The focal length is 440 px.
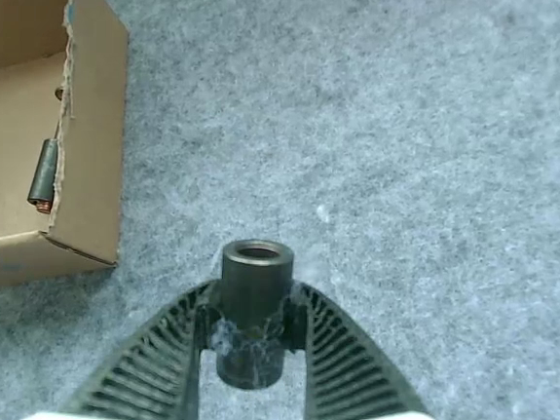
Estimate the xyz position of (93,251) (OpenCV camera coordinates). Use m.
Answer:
(-0.086, 0.019, 0.204)

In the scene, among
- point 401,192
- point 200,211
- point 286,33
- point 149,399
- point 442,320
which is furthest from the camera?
point 286,33

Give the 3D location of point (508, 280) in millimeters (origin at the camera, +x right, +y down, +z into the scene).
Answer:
(92, 28, 177)

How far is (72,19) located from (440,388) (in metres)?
0.23

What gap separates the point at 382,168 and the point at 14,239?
159mm

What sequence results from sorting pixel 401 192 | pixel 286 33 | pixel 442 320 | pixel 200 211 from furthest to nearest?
pixel 286 33 > pixel 200 211 > pixel 401 192 > pixel 442 320

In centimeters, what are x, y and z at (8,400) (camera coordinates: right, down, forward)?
(-13.1, 9.2, 21.2)

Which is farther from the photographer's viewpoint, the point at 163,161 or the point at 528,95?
the point at 163,161

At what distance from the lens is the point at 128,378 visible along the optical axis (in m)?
0.09

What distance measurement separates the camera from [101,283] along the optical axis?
0.725 feet

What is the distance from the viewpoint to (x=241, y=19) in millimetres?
255

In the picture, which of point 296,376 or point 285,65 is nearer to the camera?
point 296,376

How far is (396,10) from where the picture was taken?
9.09 inches

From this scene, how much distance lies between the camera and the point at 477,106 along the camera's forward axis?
0.669 ft

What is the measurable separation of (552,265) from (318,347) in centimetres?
12.6

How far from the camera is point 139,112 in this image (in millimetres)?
252

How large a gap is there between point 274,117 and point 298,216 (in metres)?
0.06

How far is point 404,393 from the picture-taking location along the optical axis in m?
0.09

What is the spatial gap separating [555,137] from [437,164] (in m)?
0.05

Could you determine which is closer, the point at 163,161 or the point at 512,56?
the point at 512,56

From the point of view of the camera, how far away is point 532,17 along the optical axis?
0.21m

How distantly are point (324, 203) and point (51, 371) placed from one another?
15.4 cm

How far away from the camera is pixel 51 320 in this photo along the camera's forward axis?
0.725ft
